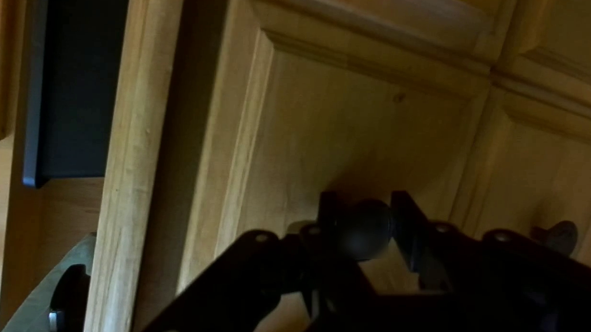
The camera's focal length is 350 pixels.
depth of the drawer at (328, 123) Approx. 6.5 inches
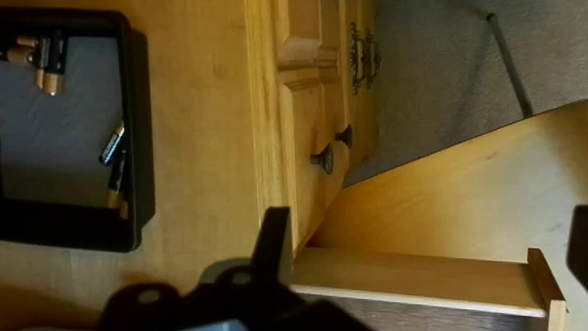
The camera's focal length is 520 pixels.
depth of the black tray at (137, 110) Approx. 15.2 inches
